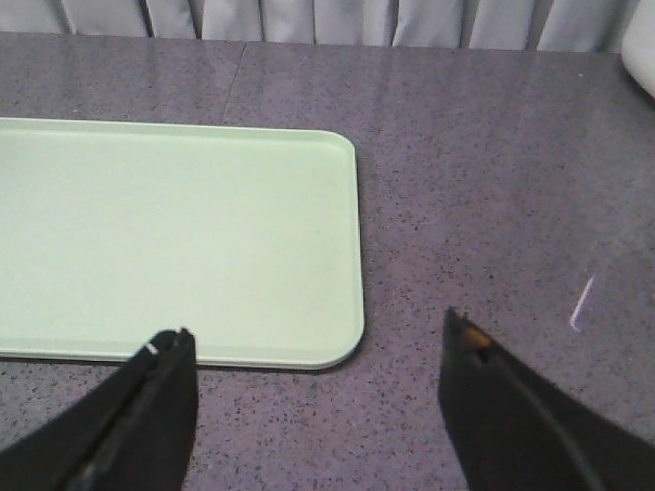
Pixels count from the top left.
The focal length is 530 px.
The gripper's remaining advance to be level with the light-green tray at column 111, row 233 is 28.6 centimeters.
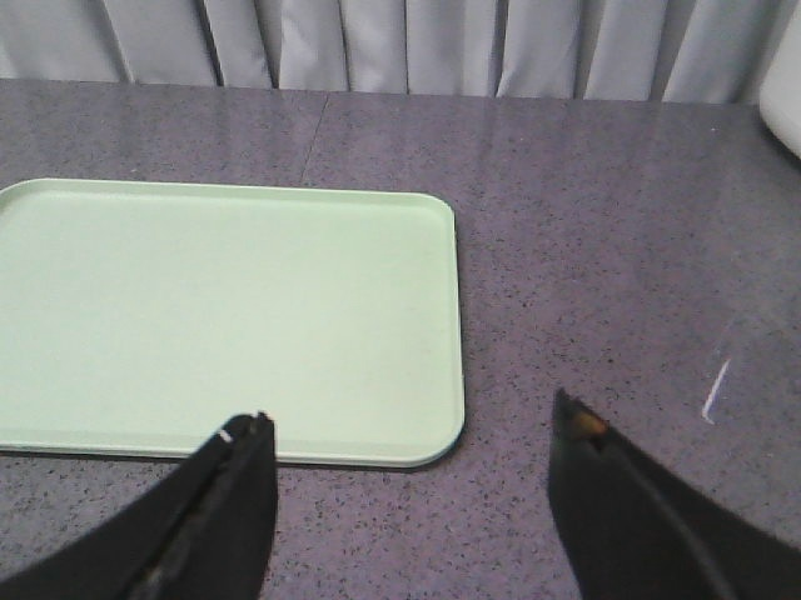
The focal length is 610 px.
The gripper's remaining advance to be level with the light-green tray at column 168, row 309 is 28.8 centimeters.
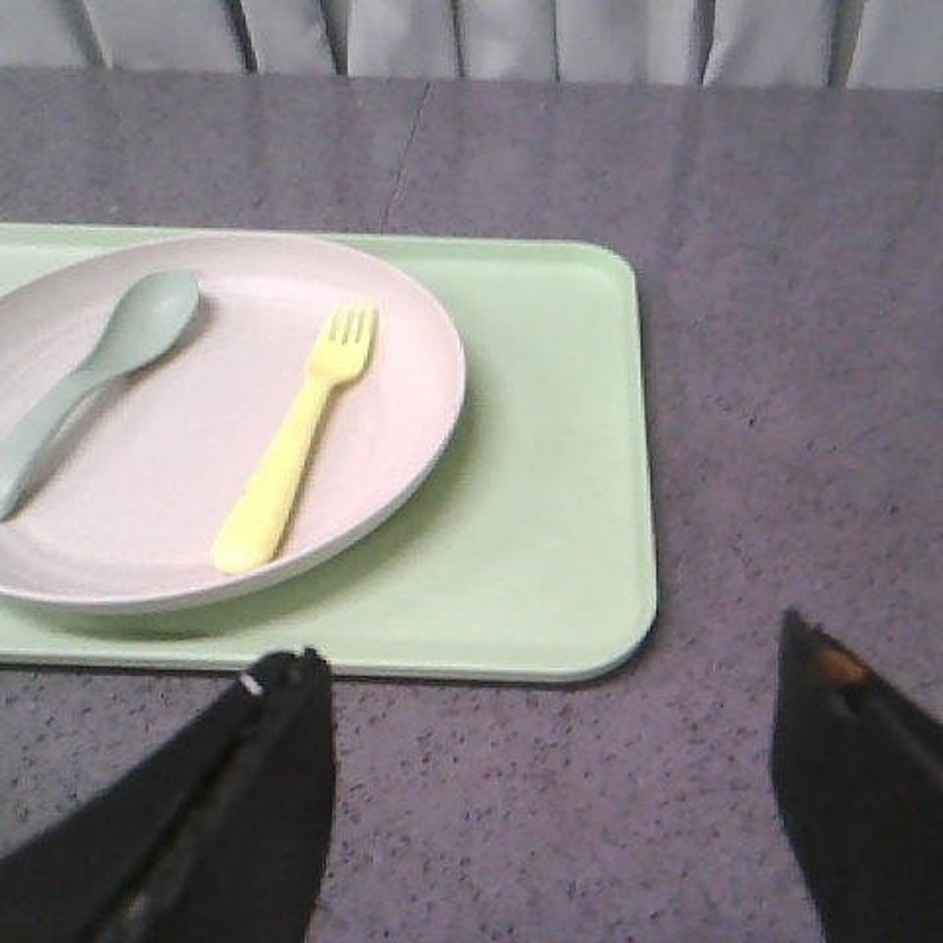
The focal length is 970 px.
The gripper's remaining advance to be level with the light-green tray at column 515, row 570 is 21.9 centimeters.
